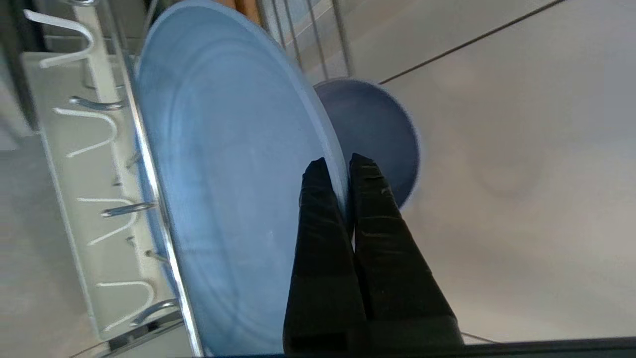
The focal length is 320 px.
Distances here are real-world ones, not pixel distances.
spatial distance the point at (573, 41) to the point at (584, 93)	0.04 metres
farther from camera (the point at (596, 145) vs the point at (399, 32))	the point at (399, 32)
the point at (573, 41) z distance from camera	0.21 metres
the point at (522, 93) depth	0.24 metres
